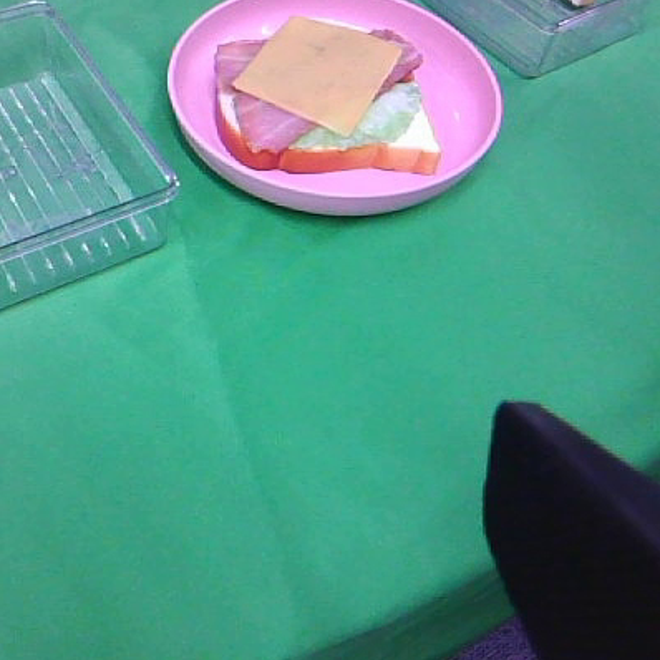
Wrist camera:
Looking at the image, is the red ham strip situated on the gripper's left or right?
right
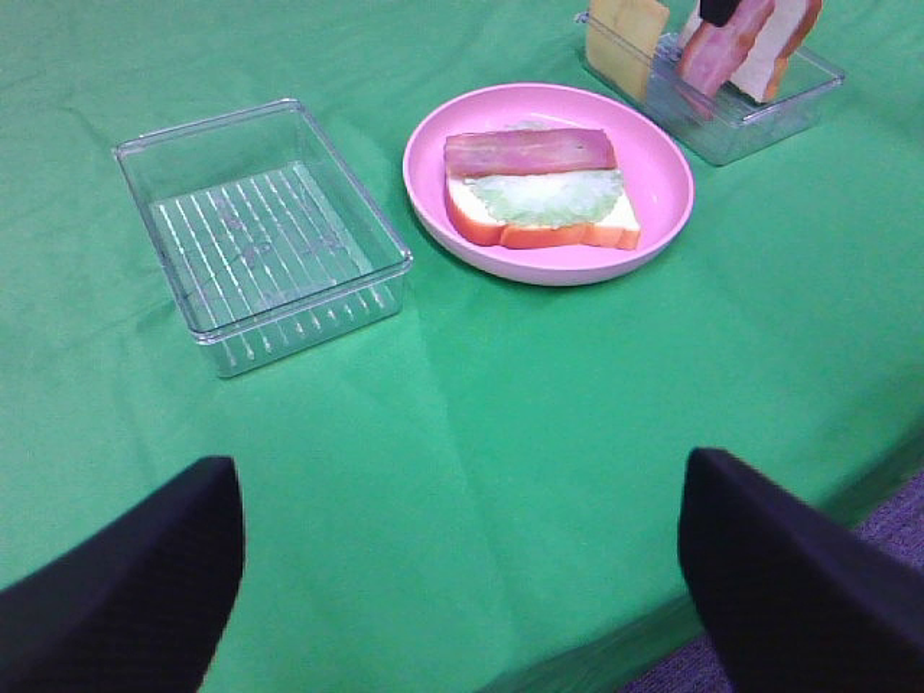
Looking at the image, is the red ham strip at (506, 152) situated on the gripper's left or right?
right
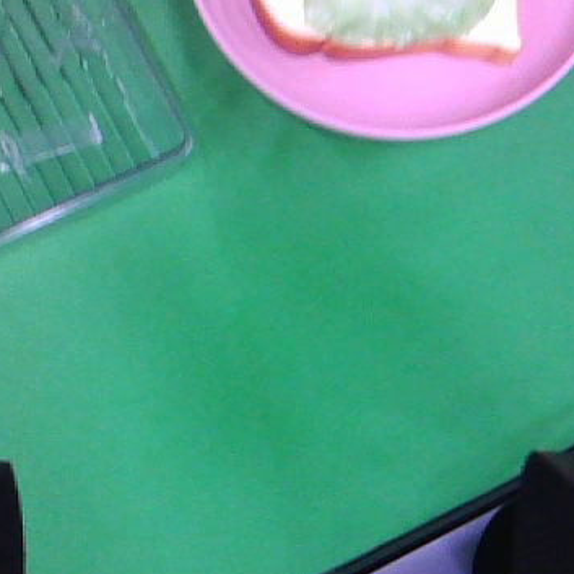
Looking at the image, is the bread slice situated on the gripper's left or right?
right
